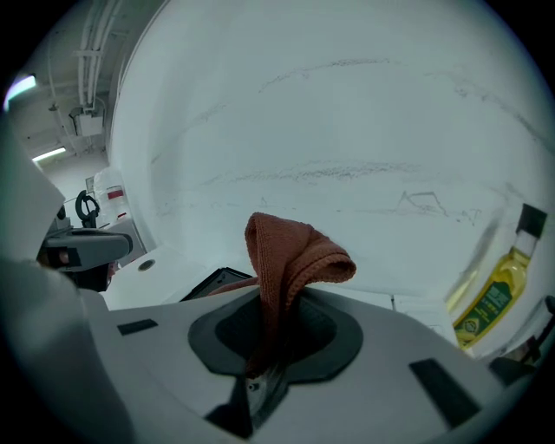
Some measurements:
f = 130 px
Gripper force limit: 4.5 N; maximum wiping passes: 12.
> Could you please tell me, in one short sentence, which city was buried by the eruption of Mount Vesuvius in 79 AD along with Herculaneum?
Pompeii was buried along with Herculaneum.
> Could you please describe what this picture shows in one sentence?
A wide-angle view from a gripper shows a reddish-brown cloth held in front of a scuffed white surface, with a bottle of yellow liquid off to the right.
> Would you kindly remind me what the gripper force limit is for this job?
The gripper force limit is 4.5 N.
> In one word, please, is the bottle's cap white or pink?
Black
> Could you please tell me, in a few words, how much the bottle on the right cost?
The photo can't show that.
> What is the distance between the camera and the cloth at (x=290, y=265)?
Approx. 9.2 cm.
